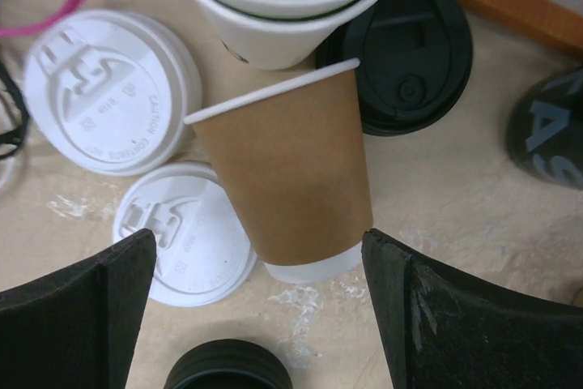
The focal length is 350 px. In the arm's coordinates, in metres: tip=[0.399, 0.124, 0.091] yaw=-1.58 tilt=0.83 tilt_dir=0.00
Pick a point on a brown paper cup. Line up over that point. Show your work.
Brown paper cup: at (284, 161)
Spot straight below the gripper: (259, 230)
Gap right in the image ≈ 0.011 m
Gap up in the image ≈ 0.031 m
Image right, in the arm's axes = (cos(yaw), sin(yaw)) = (cos(-1.58), sin(-1.58)) = (-0.009, -1.000)
Image up, in the arm's axes = (-sin(yaw), cos(yaw)) = (1.000, -0.009)
Move = gap right · image right + gap up · image up = 0.011 · (-0.009, -1.000) + 0.031 · (1.000, -0.009) = (0.031, -0.011) m
Target = tip + move = (0.399, 0.124) + (0.031, -0.011) = (0.430, 0.113) m
Length of the move = √(0.031² + (-0.011)²) = 0.033 m
Lined up before the move (within 0.02 m)? 0.033 ≥ 0.02, so no
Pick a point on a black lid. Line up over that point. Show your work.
Black lid: at (406, 64)
Spot straight below the gripper: (259, 230)
Gap right in the image ≈ 0.080 m
Gap up in the image ≈ 0.087 m
Image right, in the arm's axes = (cos(yaw), sin(yaw)) = (cos(-1.58), sin(-1.58)) = (-0.009, -1.000)
Image up, in the arm's axes = (-sin(yaw), cos(yaw)) = (1.000, -0.009)
Move = gap right · image right + gap up · image up = 0.080 · (-0.009, -1.000) + 0.087 · (1.000, -0.009) = (0.086, -0.081) m
Target = tip + move = (0.399, 0.124) + (0.086, -0.081) = (0.485, 0.043) m
Length of the move = √(0.086² + (-0.081)²) = 0.118 m
Lined up before the move (within 0.02 m)? 0.118 ≥ 0.02, so no
